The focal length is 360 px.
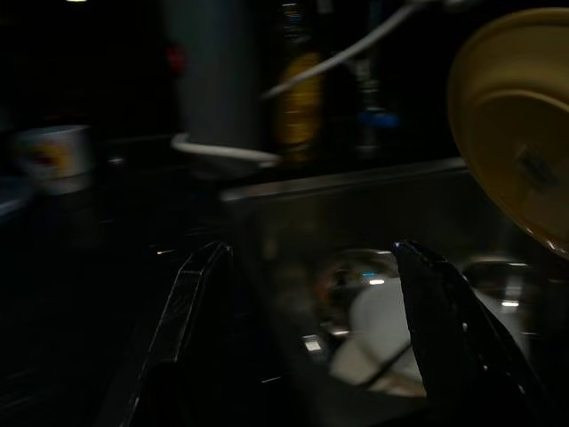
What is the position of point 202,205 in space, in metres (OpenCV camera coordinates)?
(-0.099, -0.004, 0.422)

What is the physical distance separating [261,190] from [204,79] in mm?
164

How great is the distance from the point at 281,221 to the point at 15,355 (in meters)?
0.342

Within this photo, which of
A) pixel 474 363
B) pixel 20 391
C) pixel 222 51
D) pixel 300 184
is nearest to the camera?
pixel 474 363

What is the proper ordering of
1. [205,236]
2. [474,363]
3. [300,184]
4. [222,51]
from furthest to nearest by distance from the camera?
1. [300,184]
2. [222,51]
3. [205,236]
4. [474,363]

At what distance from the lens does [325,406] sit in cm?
17.0

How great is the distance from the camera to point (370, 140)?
58.7cm

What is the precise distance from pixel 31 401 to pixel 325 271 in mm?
401

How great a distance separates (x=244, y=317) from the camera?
23.1 centimetres

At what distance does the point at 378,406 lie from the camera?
16.8 centimetres

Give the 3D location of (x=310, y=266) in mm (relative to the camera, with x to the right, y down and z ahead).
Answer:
(33, 83, 528)

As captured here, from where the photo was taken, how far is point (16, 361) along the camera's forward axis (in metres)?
0.202

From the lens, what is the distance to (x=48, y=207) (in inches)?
17.13

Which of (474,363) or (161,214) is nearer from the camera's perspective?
(474,363)

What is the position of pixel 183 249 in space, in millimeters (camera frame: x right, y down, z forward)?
(-92, 36, 321)

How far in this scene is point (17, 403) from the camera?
17.6cm

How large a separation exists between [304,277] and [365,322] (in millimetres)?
150

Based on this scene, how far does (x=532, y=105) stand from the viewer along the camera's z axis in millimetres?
203

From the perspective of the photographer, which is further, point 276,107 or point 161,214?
point 276,107

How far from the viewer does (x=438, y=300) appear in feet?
0.261

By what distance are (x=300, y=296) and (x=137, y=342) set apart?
458 mm

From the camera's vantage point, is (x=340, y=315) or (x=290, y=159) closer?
(x=340, y=315)

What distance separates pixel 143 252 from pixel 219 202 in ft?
0.422
